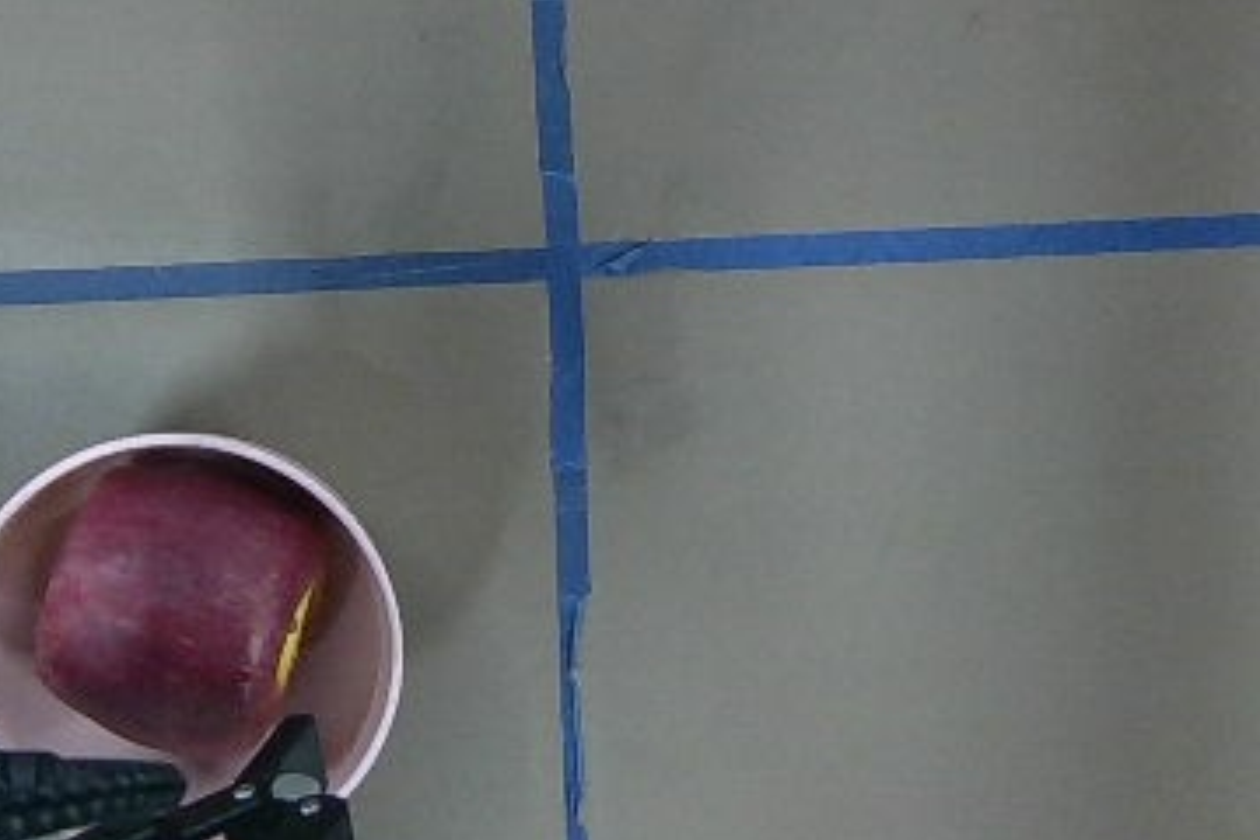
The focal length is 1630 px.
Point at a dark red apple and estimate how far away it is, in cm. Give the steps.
Position in the image: (190, 568)
Edges: (133, 736), (223, 467)
Size in the image = √((223 - 133)² + (736 - 467)²) = 284 px
Real size ≈ 7.2 cm
Depth = focal length × real size / size in the image = 1630 × 7.2 / 284 = 41.3 cm
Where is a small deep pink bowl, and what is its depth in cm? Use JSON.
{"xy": [348, 680], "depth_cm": 44.3}
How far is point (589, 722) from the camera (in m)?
0.491
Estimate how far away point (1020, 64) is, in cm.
47.0
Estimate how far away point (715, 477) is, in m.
0.483
